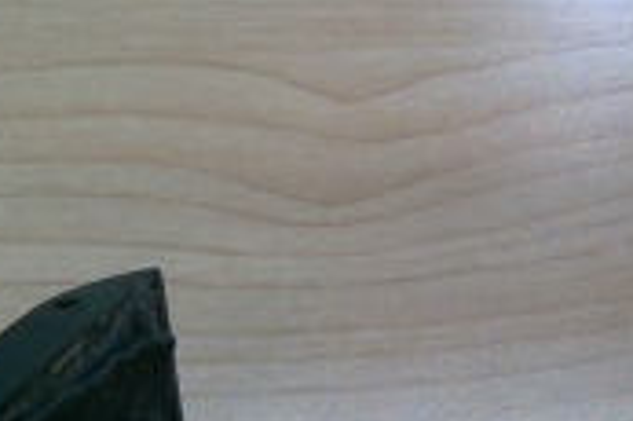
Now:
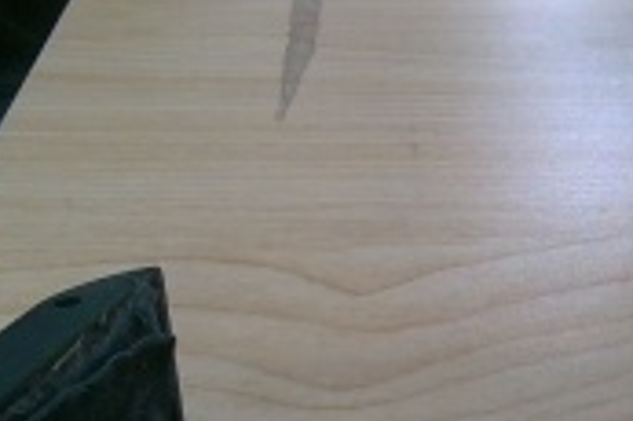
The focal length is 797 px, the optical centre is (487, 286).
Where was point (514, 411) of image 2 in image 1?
[520, 229]
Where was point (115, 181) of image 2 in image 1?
out of view
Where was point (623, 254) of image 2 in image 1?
out of view
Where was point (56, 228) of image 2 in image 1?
[8, 27]
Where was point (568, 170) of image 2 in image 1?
out of view
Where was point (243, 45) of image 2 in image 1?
out of view
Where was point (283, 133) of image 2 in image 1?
out of view
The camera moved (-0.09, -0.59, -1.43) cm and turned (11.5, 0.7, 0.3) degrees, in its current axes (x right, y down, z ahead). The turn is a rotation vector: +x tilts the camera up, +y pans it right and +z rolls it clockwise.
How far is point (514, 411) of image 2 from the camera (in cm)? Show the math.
In image 1: (520, 229)
Lens distortion: small
Corrected for the turn = (520, 229) rotated by (-11.5, -0.7, -0.3) degrees = (511, 389)
Parallax in y = 389 - 411 = -22 px
Pixels from centre = 389 - 286 = 103 px
Depth = (focal length × move down - pixels from centre × move ahead) / parallax = (797 × (-0.59) - 103 × (-1.43)) / (-22) = (-470.23 - (-147.29)) / (-22) = -322.94 / (-22) = 14.7 cm
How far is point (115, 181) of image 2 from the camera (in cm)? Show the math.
In image 1: out of view, so can't triangulate
Depth ≈ 18.9 cm
